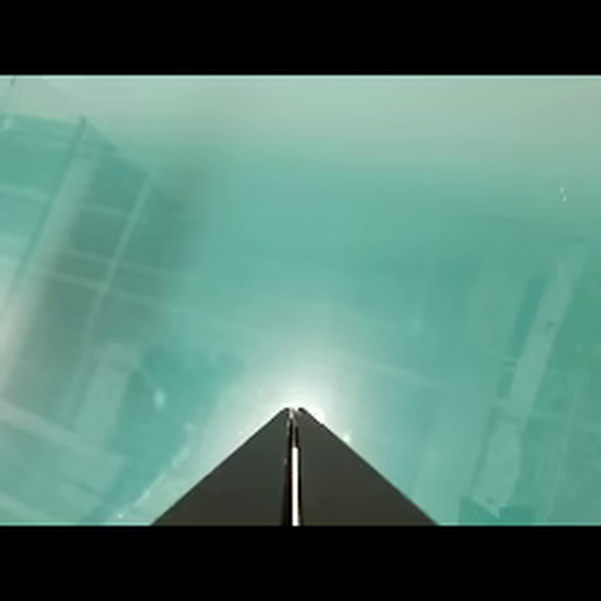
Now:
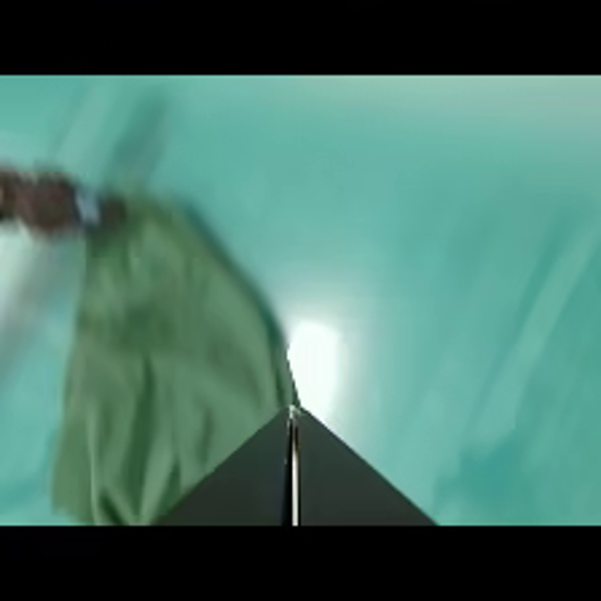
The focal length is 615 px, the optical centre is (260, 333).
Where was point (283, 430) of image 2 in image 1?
on the gripper
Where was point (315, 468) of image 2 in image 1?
on the gripper
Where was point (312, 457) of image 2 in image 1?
on the gripper
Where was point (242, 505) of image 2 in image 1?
on the gripper
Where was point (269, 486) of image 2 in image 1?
on the gripper
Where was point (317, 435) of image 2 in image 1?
on the gripper
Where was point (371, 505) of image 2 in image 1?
on the gripper
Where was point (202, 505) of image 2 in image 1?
on the gripper
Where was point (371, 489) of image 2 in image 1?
on the gripper
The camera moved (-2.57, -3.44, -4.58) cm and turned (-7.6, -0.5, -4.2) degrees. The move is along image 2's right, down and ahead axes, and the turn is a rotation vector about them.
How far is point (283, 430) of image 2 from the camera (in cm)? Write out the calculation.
In image 1: it moves with the camera, so can't triangulate
Depth ≈ 14.9 cm
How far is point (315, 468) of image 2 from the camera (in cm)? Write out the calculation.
In image 1: it moves with the camera, so can't triangulate
Depth ≈ 12.7 cm
